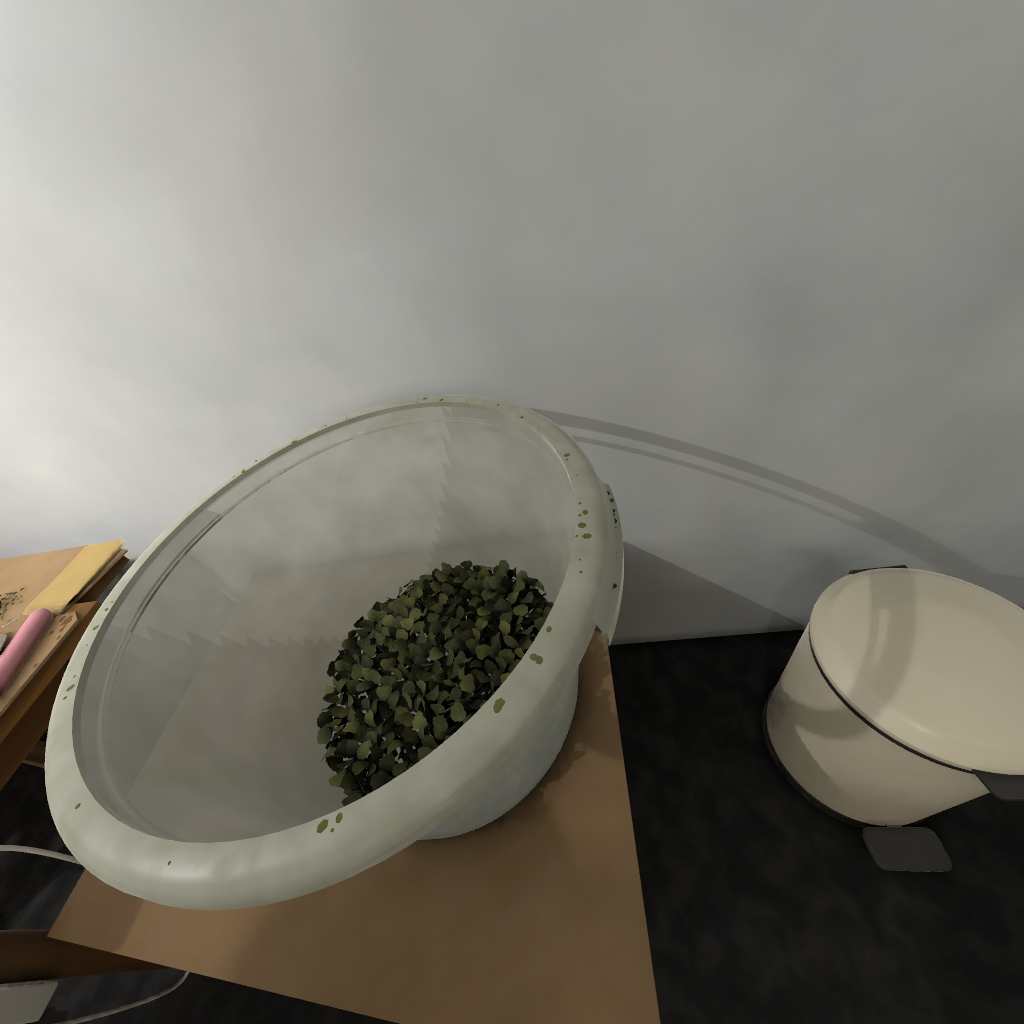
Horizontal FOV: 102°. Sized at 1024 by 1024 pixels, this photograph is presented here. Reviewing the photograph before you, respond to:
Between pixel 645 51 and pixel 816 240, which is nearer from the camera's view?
pixel 645 51

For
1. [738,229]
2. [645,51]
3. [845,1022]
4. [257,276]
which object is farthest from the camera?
[845,1022]

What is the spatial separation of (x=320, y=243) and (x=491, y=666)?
48.4cm

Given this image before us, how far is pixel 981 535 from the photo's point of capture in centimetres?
66.5

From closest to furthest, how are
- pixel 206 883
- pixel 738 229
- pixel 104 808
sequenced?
1. pixel 206 883
2. pixel 104 808
3. pixel 738 229

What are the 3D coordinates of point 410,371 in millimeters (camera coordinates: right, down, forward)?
(-121, -167, 494)

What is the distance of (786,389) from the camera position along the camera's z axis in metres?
0.495

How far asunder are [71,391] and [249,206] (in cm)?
37.2

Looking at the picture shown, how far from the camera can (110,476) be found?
631 millimetres

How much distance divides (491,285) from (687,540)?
1.641ft

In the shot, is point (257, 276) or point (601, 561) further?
point (257, 276)

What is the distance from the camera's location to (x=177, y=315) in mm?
455

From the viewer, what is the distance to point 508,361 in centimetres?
48.1

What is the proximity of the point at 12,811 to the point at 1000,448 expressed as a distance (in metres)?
2.114

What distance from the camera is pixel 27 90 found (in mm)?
332

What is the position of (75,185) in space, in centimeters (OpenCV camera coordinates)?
(-39.4, -29.5, 37.5)

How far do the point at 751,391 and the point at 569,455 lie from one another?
0.975 ft

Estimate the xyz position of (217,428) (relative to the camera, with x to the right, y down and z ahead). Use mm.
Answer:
(-398, -113, 561)

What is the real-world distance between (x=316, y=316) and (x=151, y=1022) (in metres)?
1.171

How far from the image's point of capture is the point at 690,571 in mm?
755

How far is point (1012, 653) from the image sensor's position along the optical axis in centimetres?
45.1

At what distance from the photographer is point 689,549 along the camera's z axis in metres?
0.711
